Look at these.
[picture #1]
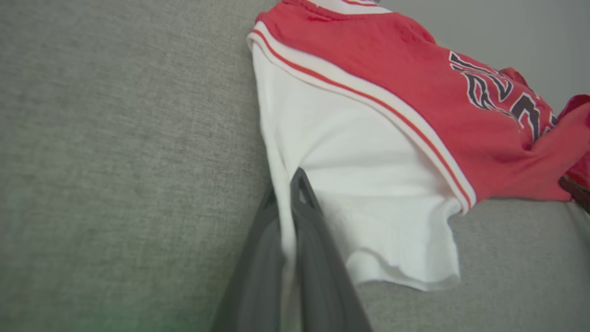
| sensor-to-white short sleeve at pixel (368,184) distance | 117 millimeters |
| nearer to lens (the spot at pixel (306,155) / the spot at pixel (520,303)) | the spot at pixel (306,155) |
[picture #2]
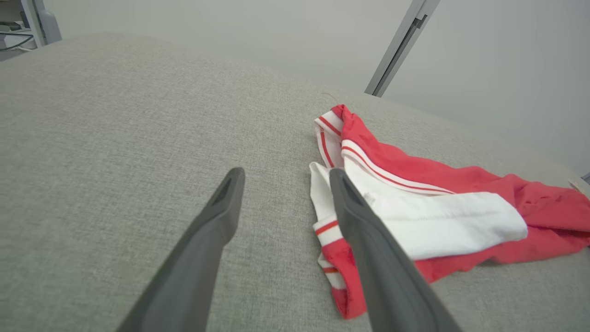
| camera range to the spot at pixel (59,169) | 150 millimeters |
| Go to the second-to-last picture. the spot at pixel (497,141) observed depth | 150 millimeters |
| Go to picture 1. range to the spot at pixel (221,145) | 96 millimeters |
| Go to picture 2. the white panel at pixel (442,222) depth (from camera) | 172 millimeters |
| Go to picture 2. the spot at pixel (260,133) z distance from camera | 233 millimeters |
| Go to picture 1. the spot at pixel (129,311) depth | 64 millimeters |
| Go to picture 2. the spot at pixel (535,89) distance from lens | 707 millimeters |
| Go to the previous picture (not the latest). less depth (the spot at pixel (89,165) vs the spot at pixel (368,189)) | the spot at pixel (89,165) |
